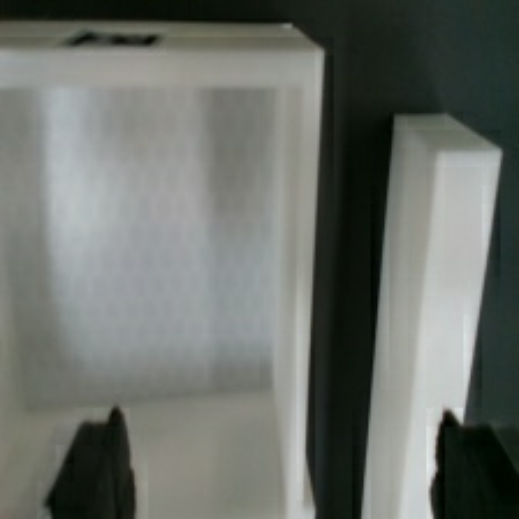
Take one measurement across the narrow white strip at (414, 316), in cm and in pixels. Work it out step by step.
Real size ≈ 3.5 cm
Endpoints: (378, 313), (475, 322)
Apparent size = √((475 - 378)² + (322 - 313)²) = 97 px
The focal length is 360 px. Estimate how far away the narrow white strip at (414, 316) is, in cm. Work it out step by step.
Depth = focal length × real size / apparent size = 360 × 3.5 / 97 = 13.0 cm
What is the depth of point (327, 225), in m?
0.141
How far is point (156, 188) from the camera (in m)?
0.129
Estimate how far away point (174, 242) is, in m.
0.134
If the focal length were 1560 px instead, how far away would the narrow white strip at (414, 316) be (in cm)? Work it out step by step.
Depth = focal length × real size / apparent size = 1560 × 3.5 / 97 = 56.3 cm
